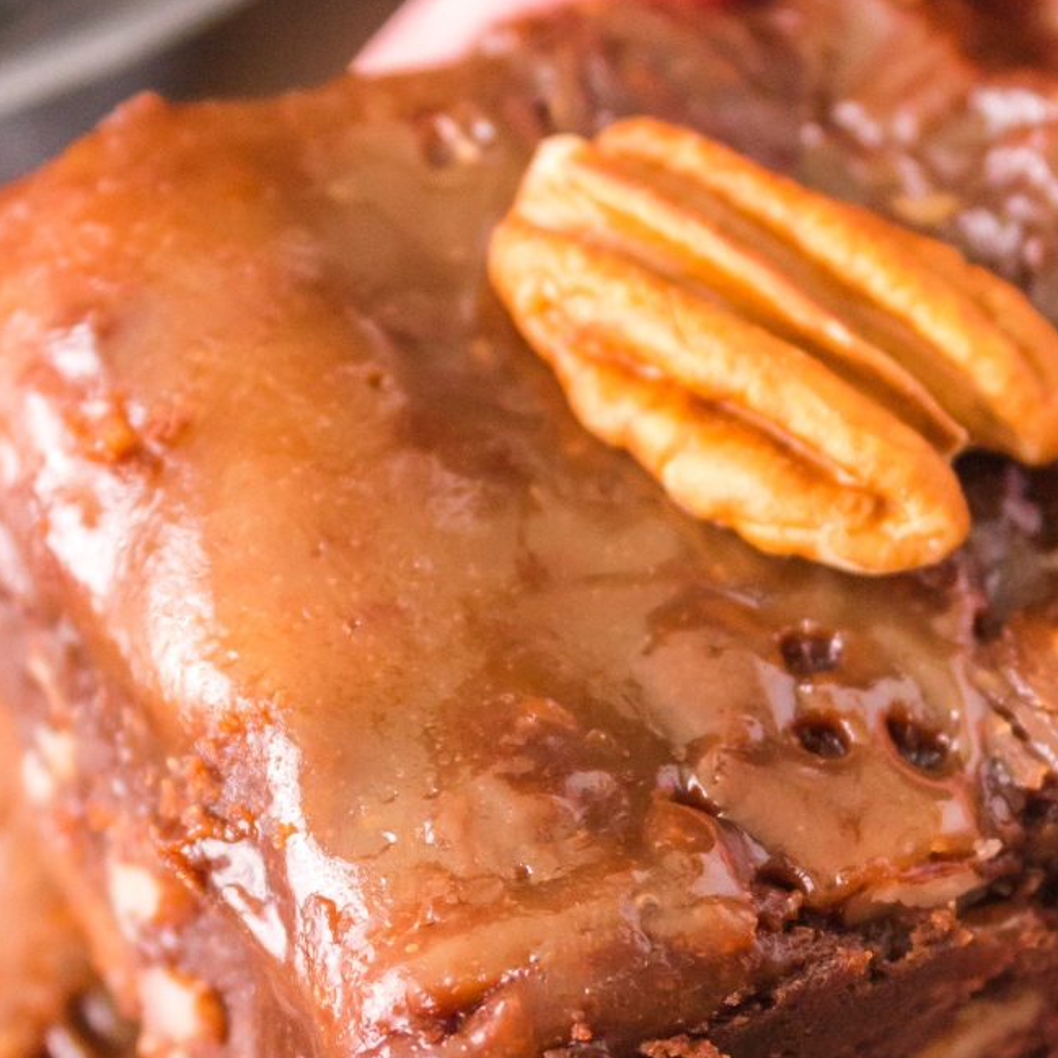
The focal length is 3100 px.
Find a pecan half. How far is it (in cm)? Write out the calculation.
Location: (771, 343)
Edge pixels: (514, 214), (1042, 460)
Apparent size = √((1042 − 514)² + (460 − 214)²) = 582 px
Real size ≈ 2.7 cm
Depth = focal length × real size / apparent size = 3100 × 2.7 / 582 = 14.4 cm
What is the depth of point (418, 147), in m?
0.150
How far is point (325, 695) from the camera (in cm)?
13.2
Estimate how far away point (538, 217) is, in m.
0.147
